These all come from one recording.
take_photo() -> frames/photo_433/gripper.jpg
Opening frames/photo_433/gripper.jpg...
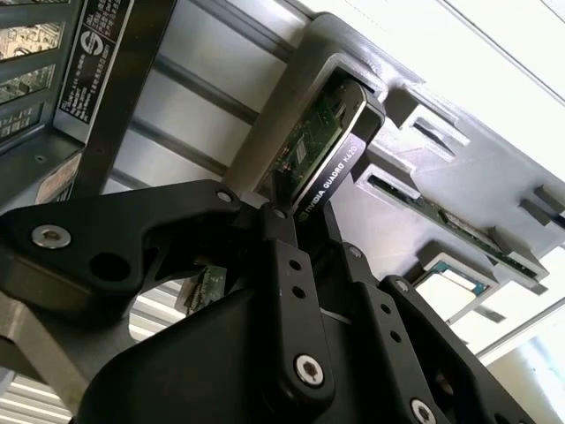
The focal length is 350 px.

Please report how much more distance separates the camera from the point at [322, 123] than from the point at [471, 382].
5.9 cm
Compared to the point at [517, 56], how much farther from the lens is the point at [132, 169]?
4.0 cm
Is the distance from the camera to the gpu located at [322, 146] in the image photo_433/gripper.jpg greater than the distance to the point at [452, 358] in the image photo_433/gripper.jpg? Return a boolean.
true
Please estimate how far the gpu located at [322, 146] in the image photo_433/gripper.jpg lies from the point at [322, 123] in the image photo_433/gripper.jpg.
1.4 cm
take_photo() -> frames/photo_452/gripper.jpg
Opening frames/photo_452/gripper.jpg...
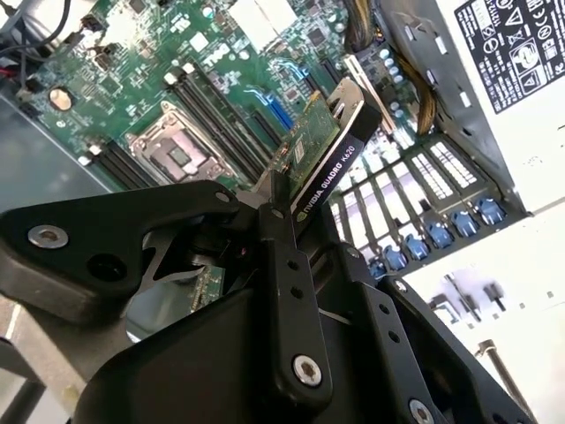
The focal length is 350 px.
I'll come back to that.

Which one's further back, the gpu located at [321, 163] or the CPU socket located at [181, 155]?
the CPU socket
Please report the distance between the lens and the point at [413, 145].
36.1 cm
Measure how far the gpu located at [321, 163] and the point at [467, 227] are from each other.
18.8 cm
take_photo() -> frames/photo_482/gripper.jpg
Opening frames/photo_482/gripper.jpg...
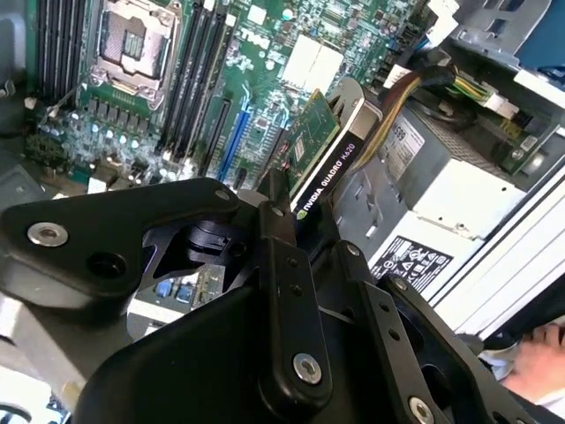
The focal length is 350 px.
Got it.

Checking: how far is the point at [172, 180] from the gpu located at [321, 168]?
29.3 cm
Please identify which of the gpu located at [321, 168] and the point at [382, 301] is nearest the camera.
the point at [382, 301]
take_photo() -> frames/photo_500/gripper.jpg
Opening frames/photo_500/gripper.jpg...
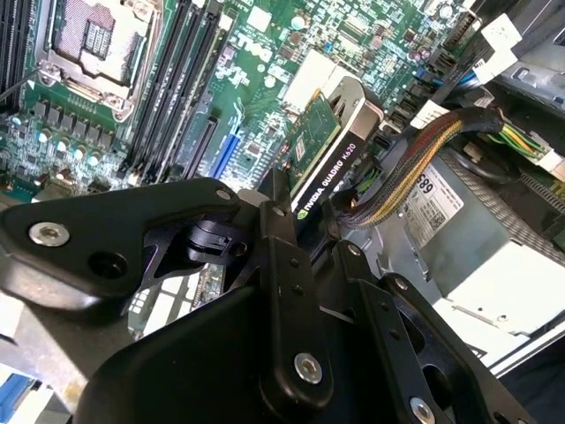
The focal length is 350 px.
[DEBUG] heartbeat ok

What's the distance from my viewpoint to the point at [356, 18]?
24.0 cm
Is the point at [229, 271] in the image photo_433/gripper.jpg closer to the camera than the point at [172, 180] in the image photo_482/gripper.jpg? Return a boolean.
true
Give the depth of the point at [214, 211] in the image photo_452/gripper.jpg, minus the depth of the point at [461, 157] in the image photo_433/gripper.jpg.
-10.0 cm
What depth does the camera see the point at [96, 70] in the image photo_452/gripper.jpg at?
32.9 cm
